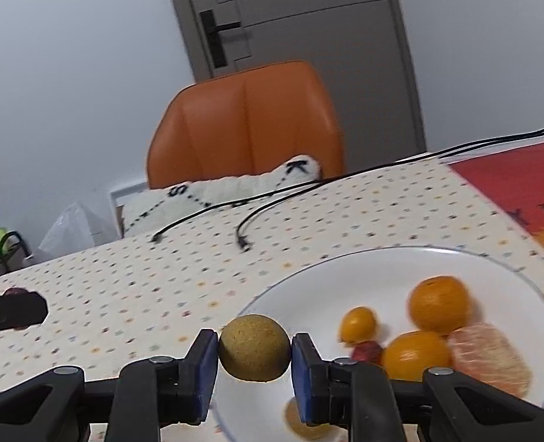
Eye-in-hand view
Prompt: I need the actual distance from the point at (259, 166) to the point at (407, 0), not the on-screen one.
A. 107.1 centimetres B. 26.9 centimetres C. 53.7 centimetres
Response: A

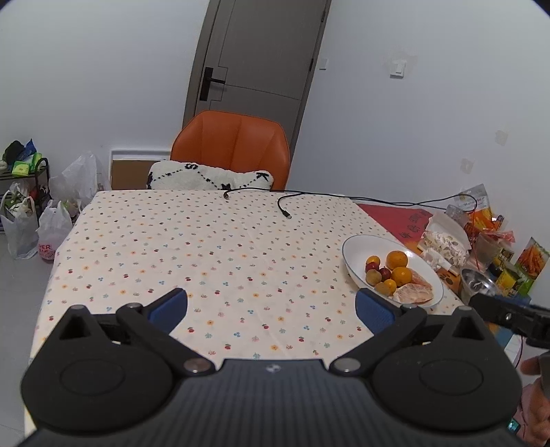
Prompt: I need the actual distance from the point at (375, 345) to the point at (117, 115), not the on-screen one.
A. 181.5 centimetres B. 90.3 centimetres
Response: A

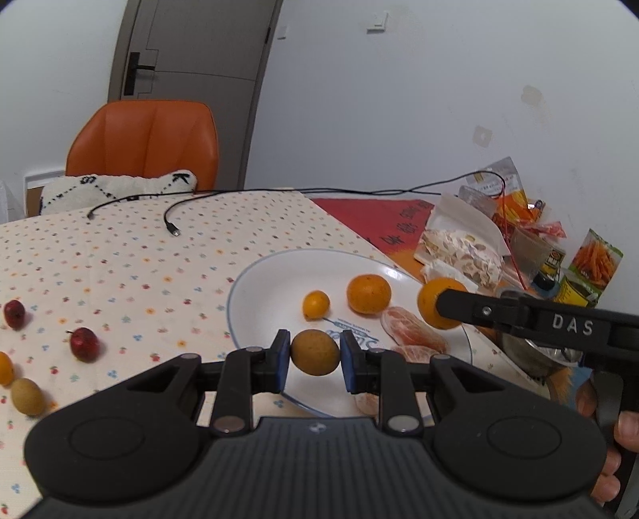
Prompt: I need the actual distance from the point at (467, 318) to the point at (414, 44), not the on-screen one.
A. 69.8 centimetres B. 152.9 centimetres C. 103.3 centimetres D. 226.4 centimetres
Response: C

